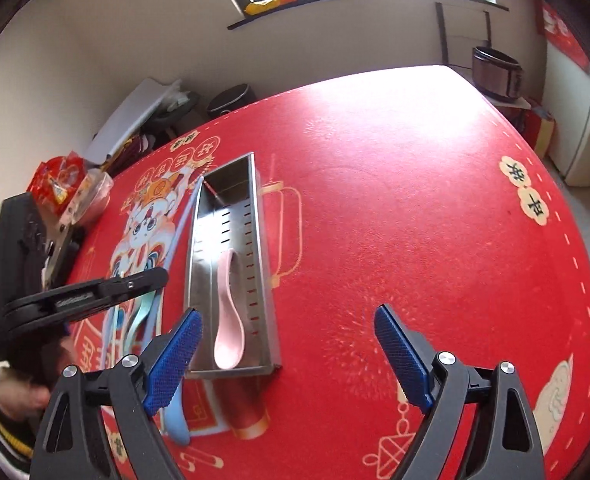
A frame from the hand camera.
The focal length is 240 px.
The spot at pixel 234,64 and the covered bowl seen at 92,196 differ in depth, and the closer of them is the covered bowl seen at 92,196.
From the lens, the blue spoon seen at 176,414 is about 18.9cm away.
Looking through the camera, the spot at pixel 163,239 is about 36.6cm away.
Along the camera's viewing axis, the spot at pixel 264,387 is 19.8cm out.
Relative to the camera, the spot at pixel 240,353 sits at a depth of 20.4cm.
